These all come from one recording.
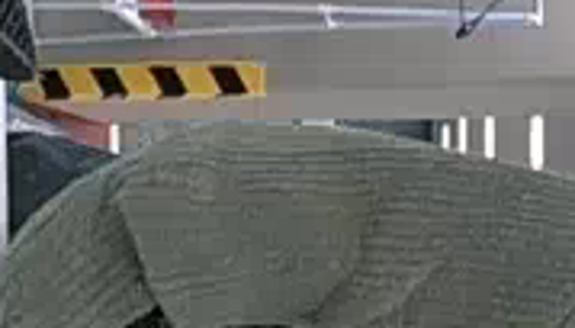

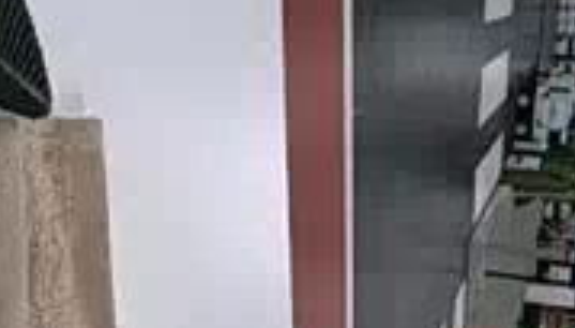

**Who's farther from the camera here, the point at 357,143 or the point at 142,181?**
point at 357,143

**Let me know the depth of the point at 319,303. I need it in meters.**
3.01

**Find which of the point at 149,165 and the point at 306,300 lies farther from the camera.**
point at 306,300

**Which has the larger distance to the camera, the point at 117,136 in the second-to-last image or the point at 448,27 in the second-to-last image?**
point at 117,136 in the second-to-last image

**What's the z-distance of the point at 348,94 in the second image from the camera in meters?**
3.11

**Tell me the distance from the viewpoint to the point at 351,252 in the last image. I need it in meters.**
3.29

